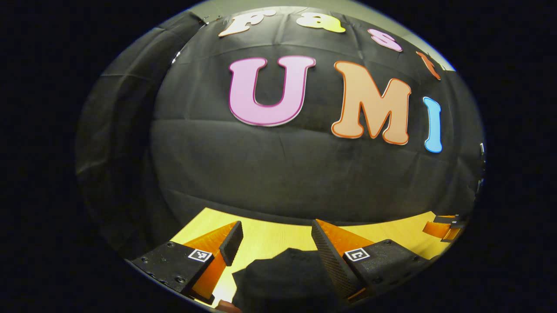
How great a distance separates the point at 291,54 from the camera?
0.344 meters

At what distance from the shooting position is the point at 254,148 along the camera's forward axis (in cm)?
42.3

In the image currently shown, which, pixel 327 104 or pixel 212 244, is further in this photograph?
pixel 327 104

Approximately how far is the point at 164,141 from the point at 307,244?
0.697 m

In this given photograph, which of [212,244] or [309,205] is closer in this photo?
[212,244]

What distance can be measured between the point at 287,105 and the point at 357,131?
0.762ft

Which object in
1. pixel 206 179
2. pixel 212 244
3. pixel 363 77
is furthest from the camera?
pixel 206 179

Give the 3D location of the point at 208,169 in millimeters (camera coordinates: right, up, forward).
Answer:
(-255, -49, 455)

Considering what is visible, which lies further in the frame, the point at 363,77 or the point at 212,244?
the point at 363,77

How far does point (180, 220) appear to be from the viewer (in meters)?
0.556

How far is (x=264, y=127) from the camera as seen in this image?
40.7 centimetres

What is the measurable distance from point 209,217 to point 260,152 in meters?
0.301

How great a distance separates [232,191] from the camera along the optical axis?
1.541ft

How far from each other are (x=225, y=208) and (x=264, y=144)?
0.331m

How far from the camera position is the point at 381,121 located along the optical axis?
0.341 m

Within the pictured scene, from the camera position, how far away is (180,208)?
0.522 m

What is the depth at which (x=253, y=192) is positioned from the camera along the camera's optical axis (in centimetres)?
46.5

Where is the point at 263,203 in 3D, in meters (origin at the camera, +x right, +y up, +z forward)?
(-0.052, -0.188, 0.477)

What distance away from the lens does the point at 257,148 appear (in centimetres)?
42.2

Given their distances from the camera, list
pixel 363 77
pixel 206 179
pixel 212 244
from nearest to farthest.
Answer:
pixel 212 244, pixel 363 77, pixel 206 179

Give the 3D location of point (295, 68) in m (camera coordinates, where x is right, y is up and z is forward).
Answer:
(0.056, 0.328, 0.352)

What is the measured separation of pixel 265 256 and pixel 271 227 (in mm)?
132

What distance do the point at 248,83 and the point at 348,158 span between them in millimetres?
429
